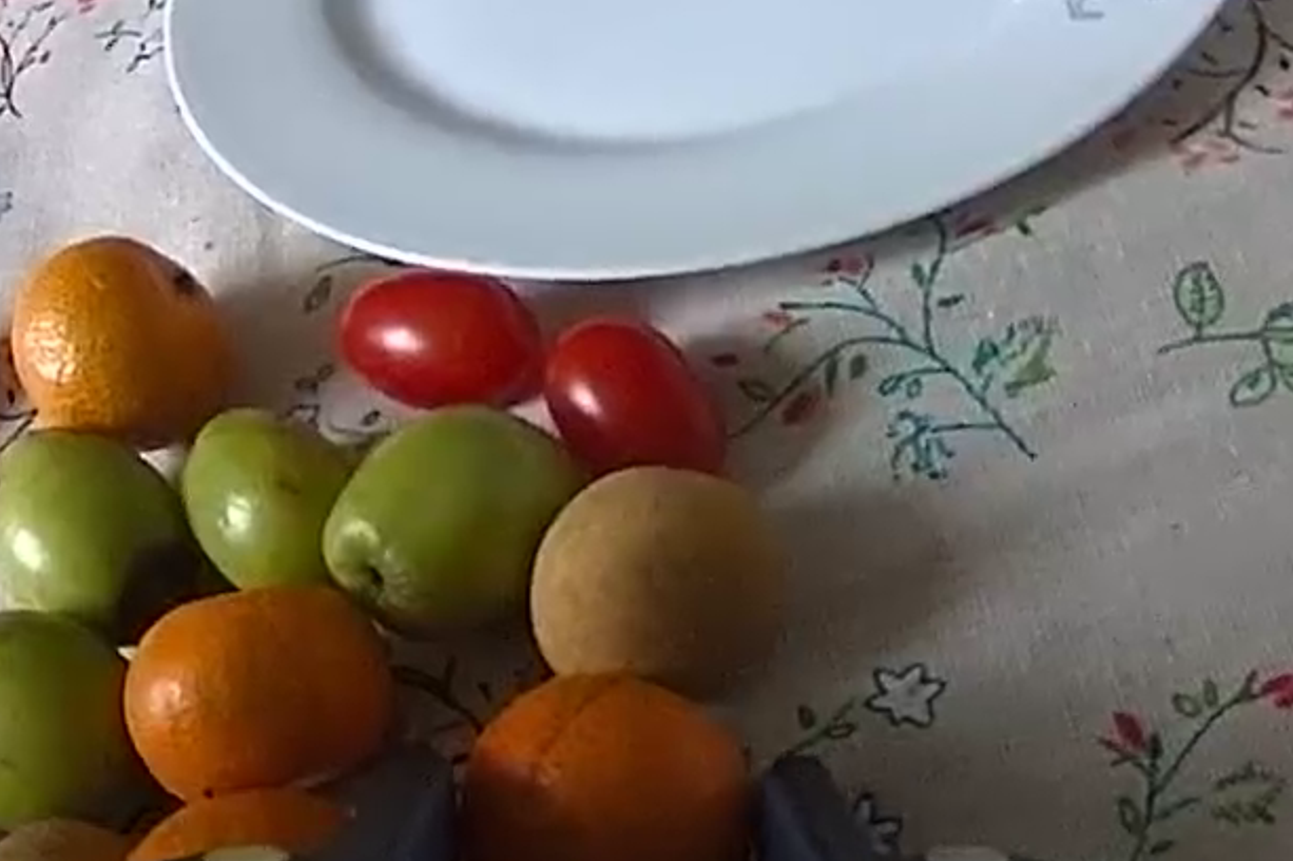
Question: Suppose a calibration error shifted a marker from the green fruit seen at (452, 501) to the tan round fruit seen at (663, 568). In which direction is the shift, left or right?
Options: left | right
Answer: right

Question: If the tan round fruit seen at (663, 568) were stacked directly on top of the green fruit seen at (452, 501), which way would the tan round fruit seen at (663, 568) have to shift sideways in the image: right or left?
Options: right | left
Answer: left

